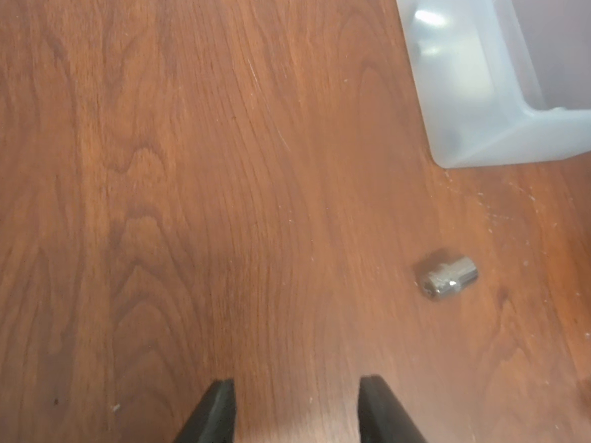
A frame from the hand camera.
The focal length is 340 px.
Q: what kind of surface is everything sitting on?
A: a brown wood-grain surface
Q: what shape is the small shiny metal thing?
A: it's a short cylinder.
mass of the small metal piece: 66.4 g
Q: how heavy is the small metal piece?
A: 66.4 g
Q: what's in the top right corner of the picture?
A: a translucent plastic bin
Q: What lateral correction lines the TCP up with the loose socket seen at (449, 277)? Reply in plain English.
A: The side offset from the fingertips to the loose socket seen at (449, 277) works out to 7.5 cm to the right.
